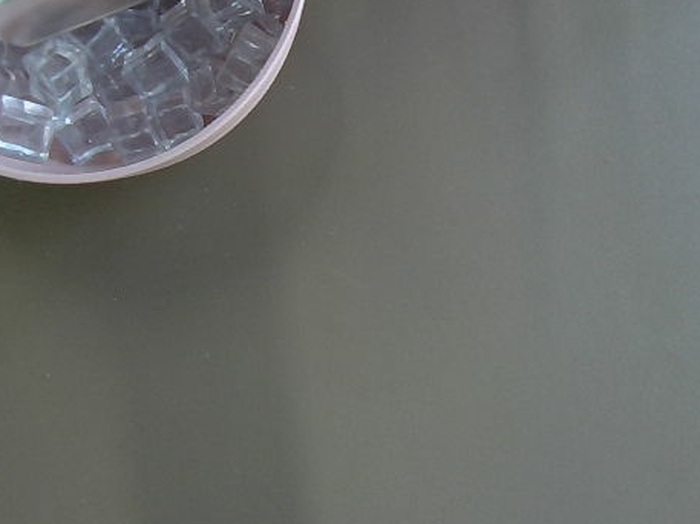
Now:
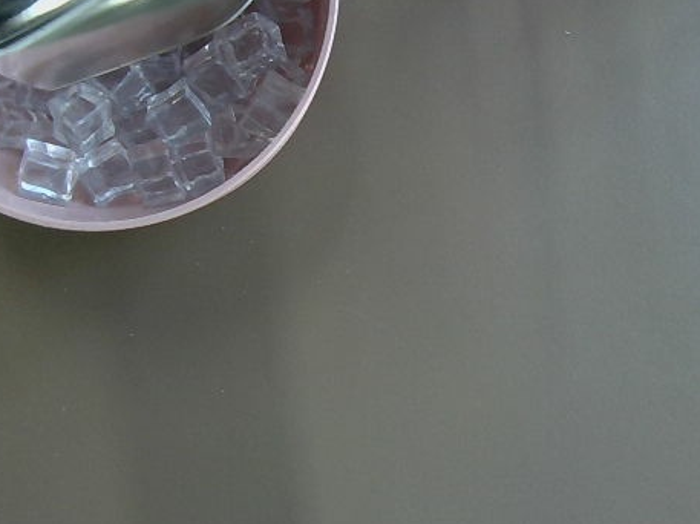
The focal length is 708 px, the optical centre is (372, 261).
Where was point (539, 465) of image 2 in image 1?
[527, 425]
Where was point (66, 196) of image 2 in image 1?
[43, 154]
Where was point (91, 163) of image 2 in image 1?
[68, 120]
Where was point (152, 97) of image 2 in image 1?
[129, 53]
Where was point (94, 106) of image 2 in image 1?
[70, 62]
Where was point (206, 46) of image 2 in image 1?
[182, 1]
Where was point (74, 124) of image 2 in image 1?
[49, 80]
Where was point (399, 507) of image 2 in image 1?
[385, 468]
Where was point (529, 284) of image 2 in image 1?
[515, 243]
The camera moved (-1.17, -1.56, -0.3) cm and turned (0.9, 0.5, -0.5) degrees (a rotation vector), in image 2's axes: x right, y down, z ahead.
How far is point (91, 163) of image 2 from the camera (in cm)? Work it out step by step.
Match in image 1: (68, 120)
Lens distortion: small
Without the rotation = (68, 120) rotated by (-0.9, -0.5, 0.5) degrees = (63, 128)
Parallax in y = 128 - 163 = -35 px
Pixels from centre = 128 - 261 = -133 px
Depth = (focal length * move down - pixels from centre * move ahead) / parallax = (708 * (-1.56) - (-133) * (-0.3)) / (-35) = (-1104.48 - 39.9) / (-35) = -1144.38 / (-35) = 32.7 cm
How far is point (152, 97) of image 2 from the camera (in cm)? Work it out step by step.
Match in image 1: (129, 53)
Lens distortion: small
Without the rotation = (129, 53) rotated by (-0.9, -0.5, 0.5) degrees = (125, 62)
Parallax in y = 62 - 97 = -35 px
Pixels from centre = 62 - 261 = -199 px
Depth = (focal length * move down - pixels from centre * move ahead) / parallax = (708 * (-1.56) - (-199) * (-0.3)) / (-35) = (-1104.48 - 59.7) / (-35) = -1164.18 / (-35) = 33.3 cm
